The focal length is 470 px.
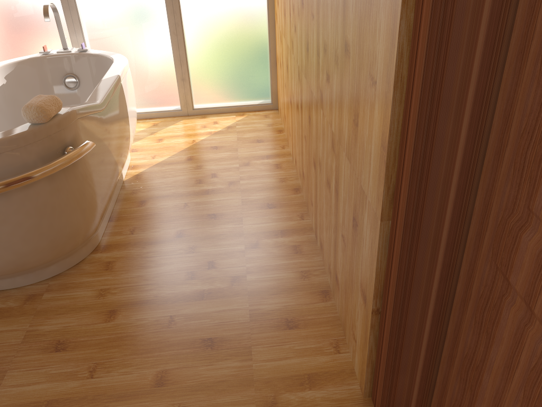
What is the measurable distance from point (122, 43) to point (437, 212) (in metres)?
2.96

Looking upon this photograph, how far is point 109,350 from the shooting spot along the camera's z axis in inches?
65.3

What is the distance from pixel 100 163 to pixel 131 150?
1.06 meters

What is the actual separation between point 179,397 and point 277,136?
6.71 ft

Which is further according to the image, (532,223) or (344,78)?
(344,78)

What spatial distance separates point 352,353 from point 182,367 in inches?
22.5

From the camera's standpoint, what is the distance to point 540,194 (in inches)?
29.7

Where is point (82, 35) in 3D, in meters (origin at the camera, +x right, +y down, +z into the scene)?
(-1.31, -1.17, 3.26)

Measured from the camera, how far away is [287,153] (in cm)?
296

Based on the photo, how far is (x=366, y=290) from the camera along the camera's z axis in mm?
1299

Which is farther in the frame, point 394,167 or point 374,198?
point 374,198

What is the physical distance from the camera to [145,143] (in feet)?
10.5

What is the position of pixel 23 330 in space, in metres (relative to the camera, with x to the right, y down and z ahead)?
(-0.93, 0.48, 1.76)

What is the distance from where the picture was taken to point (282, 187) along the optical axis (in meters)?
2.60

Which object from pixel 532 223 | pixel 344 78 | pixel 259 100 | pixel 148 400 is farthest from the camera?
pixel 259 100

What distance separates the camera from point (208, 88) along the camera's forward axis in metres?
3.57

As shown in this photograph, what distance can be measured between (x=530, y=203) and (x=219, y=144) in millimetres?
2505

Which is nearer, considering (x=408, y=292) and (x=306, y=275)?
(x=408, y=292)

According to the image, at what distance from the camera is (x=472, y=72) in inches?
33.2

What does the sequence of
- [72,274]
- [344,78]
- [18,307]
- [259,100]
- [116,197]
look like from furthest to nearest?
[259,100], [116,197], [72,274], [18,307], [344,78]

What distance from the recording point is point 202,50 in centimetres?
342

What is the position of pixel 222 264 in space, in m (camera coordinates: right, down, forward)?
(-0.21, 0.27, 2.04)

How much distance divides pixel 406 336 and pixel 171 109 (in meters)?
2.83
